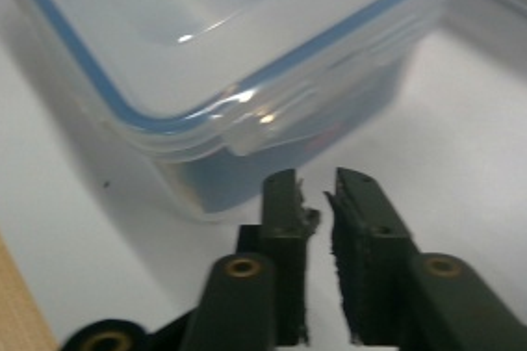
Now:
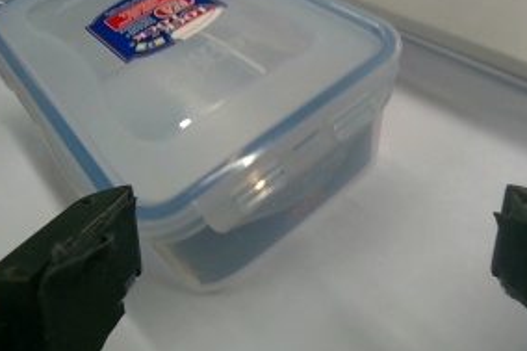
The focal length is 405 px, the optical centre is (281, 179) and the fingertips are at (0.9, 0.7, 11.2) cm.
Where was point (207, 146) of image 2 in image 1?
[228, 56]
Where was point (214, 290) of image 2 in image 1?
[217, 220]
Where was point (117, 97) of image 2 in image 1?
out of view
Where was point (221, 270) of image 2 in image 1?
[228, 199]
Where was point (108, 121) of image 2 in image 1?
[112, 20]
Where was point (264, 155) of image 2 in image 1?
[296, 72]
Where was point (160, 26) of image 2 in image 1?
out of view
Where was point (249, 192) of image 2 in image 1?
[275, 113]
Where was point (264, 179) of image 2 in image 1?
[292, 100]
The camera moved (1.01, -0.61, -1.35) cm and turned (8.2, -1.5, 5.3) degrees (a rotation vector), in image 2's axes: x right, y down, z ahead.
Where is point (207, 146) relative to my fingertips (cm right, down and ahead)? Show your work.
Match in image 1: (228, 56)
Lens distortion: small
Corrected for the turn = (228, 56) rotated by (-8.2, 1.5, -5.3) degrees = (232, 122)
Parallax in x = 232 − 207 = 25 px
Pixels from centre = 232 − 281 = -49 px
Depth = (focal length × move right − pixels from centre × move ahead) ÷ parallax = (405 × 1.01 − (-49) × (-1.35)) ÷ 25 = (409.05 − 66.15) ÷ 25 = 342.9 ÷ 25 = 13.7 cm
Right of the camera = (x − centre x) × depth ÷ focal length = (207 − 281) × 13.7 ÷ 405 = -2.5 cm
Down from the camera = (y − centre y) × depth ÷ focal length = (146 − 179) × 13.7 ÷ 405 = -1.1 cm
From the fingertips = (right, down, depth) − fingertips = (-2.5, -1.1, 13.7) − (0.9, 0.7, 11.2) = (-3.4, -1.8, 2.5) cm
Would the fingertips close on that exact spot? no
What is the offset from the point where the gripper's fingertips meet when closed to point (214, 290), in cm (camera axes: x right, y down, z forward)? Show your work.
Match in image 1: (217, 220)
Lens distortion: small
Corrected for the turn = (217, 220) rotated by (-8.2, 1.5, -5.3) degrees = (233, 285)
Parallax in x = 233 − 214 = 19 px
Pixels from centre = 233 − 281 = -48 px
Depth = (focal length × move right − pixels from centre × move ahead) ÷ parallax = (405 × 1.01 − (-48) × (-1.35)) ÷ 19 = (409.05 − 64.8) ÷ 19 = 344.25 ÷ 19 = 18.1 cm
Right of the camera = (x − centre x) × depth ÷ focal length = (214 − 281) × 18.1 ÷ 405 = -3.0 cm
Down from the camera = (y − centre y) × depth ÷ focal length = (290 − 179) × 18.1 ÷ 405 = 5.0 cm
From the fingertips = (right, down, depth) − fingertips = (-3.0, 5.0, 18.1) − (0.9, 0.7, 11.2) = (-3.9, 4.3, 6.9) cm
Would the fingertips close on that exact spot? no
